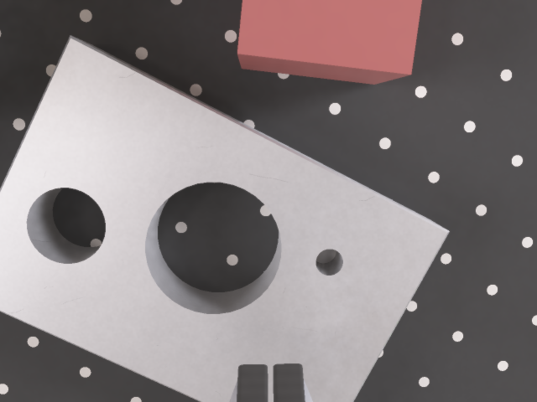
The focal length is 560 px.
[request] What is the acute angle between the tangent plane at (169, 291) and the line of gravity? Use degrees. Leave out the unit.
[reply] 1
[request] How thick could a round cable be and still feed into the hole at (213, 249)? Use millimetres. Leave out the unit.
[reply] 31
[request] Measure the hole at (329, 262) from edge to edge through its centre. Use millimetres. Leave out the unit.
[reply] 6
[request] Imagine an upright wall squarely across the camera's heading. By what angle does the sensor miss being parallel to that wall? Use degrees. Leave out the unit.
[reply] 81
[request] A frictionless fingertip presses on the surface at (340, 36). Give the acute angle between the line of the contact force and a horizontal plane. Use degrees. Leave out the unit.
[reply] 90
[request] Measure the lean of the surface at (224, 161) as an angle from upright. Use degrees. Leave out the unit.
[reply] 90
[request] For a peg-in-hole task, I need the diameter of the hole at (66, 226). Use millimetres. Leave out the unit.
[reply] 17
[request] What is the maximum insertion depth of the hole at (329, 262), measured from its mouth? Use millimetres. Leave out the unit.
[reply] 11
